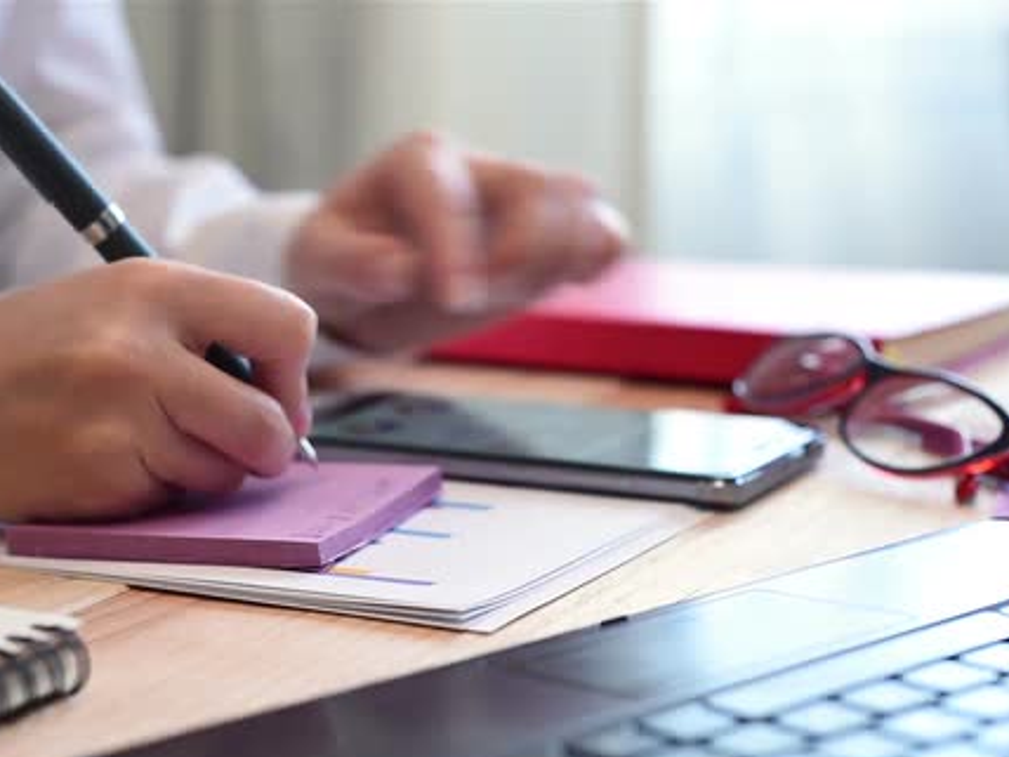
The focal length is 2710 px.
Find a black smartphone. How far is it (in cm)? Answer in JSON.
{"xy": [571, 444], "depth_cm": 72.9}
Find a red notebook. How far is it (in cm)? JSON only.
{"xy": [748, 317], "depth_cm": 88.1}
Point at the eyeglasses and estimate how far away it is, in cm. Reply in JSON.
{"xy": [889, 411], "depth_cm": 76.9}
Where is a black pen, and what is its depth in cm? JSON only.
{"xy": [62, 180], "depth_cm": 70.3}
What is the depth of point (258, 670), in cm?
57.9
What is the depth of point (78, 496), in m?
0.66
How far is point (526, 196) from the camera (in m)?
0.87
